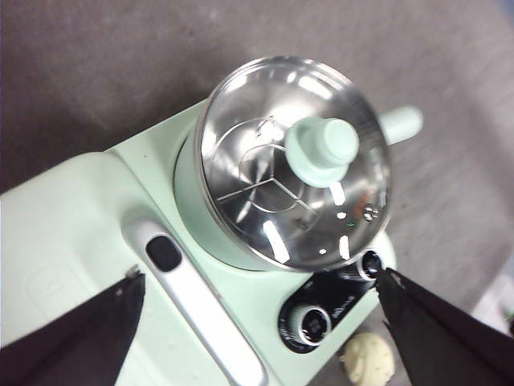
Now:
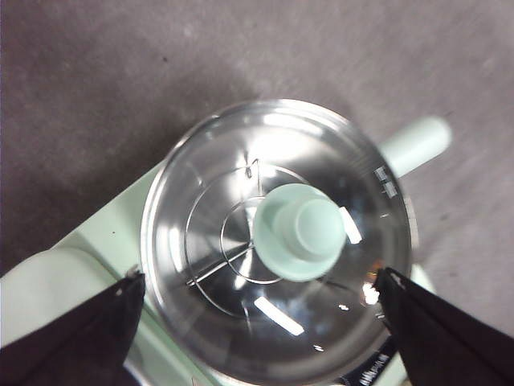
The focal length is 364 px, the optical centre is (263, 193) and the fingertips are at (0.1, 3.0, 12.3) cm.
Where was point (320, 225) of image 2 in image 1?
[339, 139]
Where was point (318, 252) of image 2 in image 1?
[337, 158]
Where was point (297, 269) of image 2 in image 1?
[316, 177]
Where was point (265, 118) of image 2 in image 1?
[289, 76]
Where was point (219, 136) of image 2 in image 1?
[253, 83]
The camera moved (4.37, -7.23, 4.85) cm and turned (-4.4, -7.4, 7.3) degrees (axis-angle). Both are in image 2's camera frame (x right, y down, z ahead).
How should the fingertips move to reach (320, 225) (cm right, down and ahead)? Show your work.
Same point in image 1: (339, 139)
Lens distortion: small
With the camera's turn undone = (339, 139) rotated by (4.4, 7.4, -7.3) degrees = (381, 95)
Shift in y = 95 - 225 = -130 px
Pixels from centre = 95 - 193 = -98 px
Depth = (focal length * move down - pixels from centre * move ahead) / shift = (364 * (-7.23) - (-98) * 4.85) / (-130) = (-2631.72 - (-475.3)) / (-130) = -2156.42 / (-130) = 16.6 cm
Right of the camera = (x - centre x) * depth / focal length = (320 - 263) * 16.6 / 364 = 2.6 cm
Down from the camera = (y - centre y) * depth / focal length = (225 - 193) * 16.6 / 364 = 1.5 cm
Offset = (right, down, depth) - fingertips = (2.6, 1.5, 16.6) - (0.1, 3.0, 12.3) = (2.5, -1.5, 4.3) cm
Between the fingers? no
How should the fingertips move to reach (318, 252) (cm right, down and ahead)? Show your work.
Same point in image 1: (337, 158)
Lens distortion: small
With the camera's turn undone = (337, 158) rotated by (4.4, 7.4, -7.3) degrees = (381, 115)
Shift in y = 115 - 252 = -137 px
Pixels from centre = 115 - 193 = -78 px
Depth = (focal length * move down - pixels from centre * move ahead) / shift = (364 * (-7.23) - (-78) * 4.85) / (-137) = (-2631.72 - (-378.3)) / (-137) = -2253.42 / (-137) = 16.4 cm
Right of the camera = (x - centre x) * depth / focal length = (318 - 263) * 16.4 / 364 = 2.5 cm
Down from the camera = (y - centre y) * depth / focal length = (252 - 193) * 16.4 / 364 = 2.7 cm
Offset = (right, down, depth) - fingertips = (2.5, 2.7, 16.4) - (0.1, 3.0, 12.3) = (2.4, -0.3, 4.1) cm
Between the fingers? no
